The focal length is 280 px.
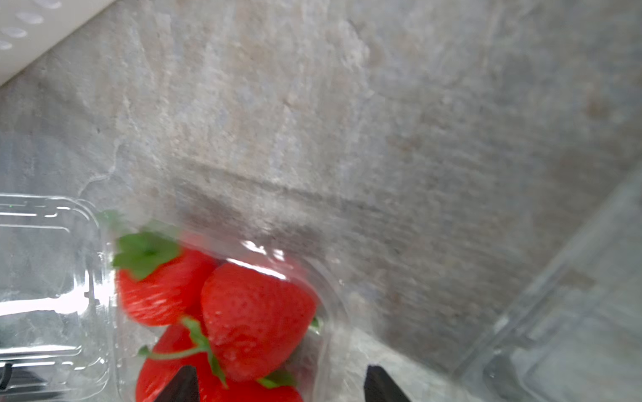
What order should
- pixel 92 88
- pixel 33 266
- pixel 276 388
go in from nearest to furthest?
pixel 276 388
pixel 92 88
pixel 33 266

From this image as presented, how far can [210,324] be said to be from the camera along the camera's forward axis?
98 millimetres

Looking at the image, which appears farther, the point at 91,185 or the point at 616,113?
the point at 91,185

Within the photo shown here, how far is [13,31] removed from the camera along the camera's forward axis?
0.381 feet

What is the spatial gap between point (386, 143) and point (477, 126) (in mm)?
26

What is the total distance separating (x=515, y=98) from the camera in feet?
0.288

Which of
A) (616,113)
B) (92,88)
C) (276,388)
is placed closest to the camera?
(616,113)

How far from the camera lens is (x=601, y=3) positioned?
8.0 cm

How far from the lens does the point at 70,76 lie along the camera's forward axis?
141mm

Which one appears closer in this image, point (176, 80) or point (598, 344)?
point (598, 344)

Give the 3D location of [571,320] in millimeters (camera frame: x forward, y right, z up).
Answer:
(92, 73, -33)

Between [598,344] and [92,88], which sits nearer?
[598,344]

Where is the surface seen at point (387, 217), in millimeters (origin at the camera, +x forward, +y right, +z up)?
(103, 22, -6)

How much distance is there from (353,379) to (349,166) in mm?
83

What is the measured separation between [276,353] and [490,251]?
7.9cm

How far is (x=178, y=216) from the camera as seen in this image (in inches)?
5.24

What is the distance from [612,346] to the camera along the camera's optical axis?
0.295 feet

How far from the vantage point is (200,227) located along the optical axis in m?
0.130

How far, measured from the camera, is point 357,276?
110mm

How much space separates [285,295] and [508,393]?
0.081 meters

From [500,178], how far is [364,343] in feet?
0.237

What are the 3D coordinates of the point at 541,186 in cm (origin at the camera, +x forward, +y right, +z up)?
(8.9, 6.2, 0.3)

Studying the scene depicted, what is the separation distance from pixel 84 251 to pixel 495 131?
8.68 inches
